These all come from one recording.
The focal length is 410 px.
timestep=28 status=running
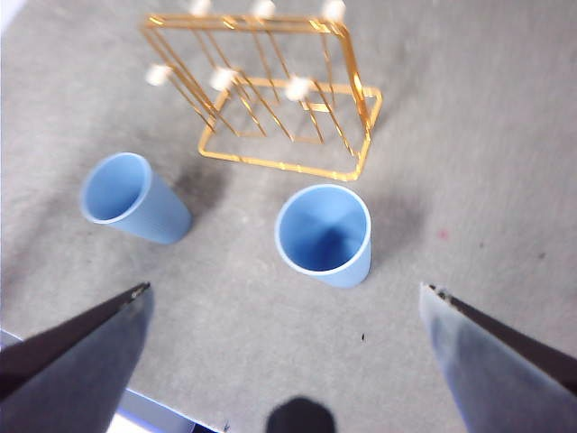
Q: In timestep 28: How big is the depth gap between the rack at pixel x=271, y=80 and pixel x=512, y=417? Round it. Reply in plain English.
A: My estimate is 47cm.
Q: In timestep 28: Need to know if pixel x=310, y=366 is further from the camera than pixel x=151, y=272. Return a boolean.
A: False
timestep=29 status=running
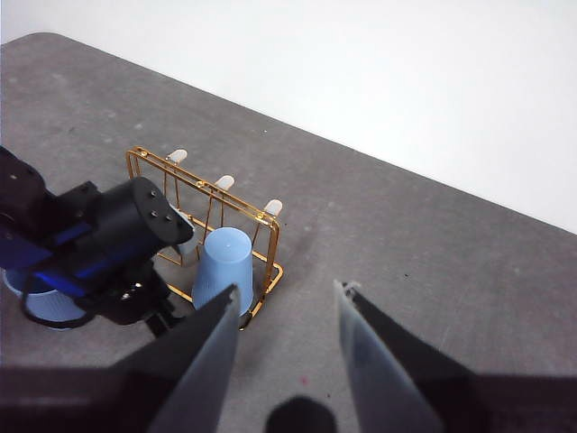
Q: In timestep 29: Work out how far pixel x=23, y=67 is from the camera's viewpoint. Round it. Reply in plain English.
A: Depth: 87cm.
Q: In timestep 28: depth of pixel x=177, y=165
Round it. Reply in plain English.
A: It's 56cm away.
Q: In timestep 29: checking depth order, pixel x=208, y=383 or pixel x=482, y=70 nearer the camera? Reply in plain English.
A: Going with pixel x=208, y=383.
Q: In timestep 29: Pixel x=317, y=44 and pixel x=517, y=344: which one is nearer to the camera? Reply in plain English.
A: Pixel x=517, y=344 is in front.
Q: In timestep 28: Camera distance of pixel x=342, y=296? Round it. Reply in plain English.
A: 43cm, roughly.
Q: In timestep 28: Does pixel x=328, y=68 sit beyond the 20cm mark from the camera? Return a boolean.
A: True
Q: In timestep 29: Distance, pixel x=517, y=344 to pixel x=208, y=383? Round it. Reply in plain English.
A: Somewhere around 67cm.
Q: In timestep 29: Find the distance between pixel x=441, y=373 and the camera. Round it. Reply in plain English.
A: Close to 8cm.
